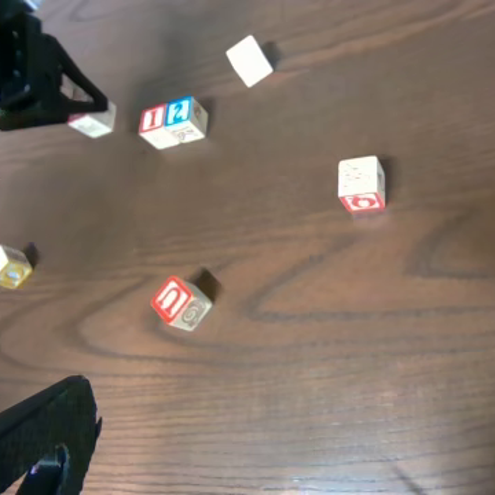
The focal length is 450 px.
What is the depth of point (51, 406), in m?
0.081
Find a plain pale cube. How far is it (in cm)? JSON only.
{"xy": [249, 62], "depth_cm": 43.1}
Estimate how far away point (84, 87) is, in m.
0.400
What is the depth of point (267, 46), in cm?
45.8
